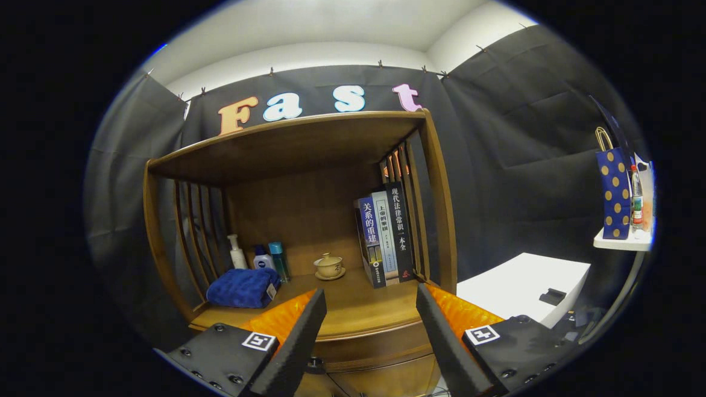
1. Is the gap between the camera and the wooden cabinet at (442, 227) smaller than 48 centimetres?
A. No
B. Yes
B.
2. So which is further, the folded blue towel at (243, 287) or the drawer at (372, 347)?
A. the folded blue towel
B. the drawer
A.
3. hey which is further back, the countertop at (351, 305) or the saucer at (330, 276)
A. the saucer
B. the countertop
A.
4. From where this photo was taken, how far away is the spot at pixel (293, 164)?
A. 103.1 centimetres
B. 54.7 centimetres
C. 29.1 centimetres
B.
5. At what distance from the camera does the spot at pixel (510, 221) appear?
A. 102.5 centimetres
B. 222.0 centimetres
A.
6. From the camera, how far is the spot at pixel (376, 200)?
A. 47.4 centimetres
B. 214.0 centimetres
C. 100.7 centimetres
A.
